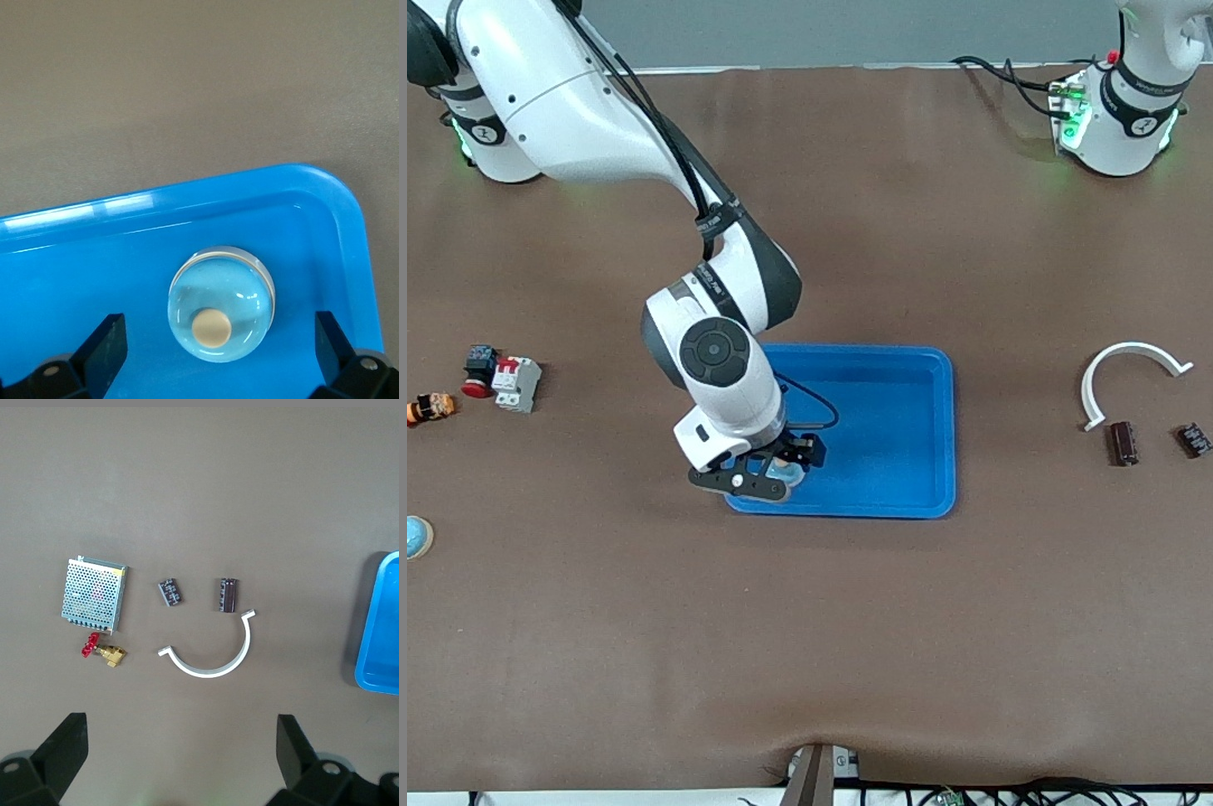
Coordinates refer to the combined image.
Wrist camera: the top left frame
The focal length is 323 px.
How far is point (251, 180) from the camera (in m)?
0.163
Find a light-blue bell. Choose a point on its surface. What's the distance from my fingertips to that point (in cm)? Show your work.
Where the fingertips would meet: pixel (220, 317), depth ≈ 16.4 cm
Light-blue bell: pixel (222, 304), depth ≈ 16.4 cm
Forward = object depth - fingertip depth = 16.4 - 16.4 = 0.0 cm
Right of the fingertips ≈ 0.1 cm
Down from the fingertips ≈ -0.7 cm
Straight-line distance = sqrt(forward^2 + right^2 + down^2) = sqrt(0.0^2 + 0.1^2 + (-0.7)^2) = 0.7 cm
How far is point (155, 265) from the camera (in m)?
0.205
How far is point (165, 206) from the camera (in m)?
0.169
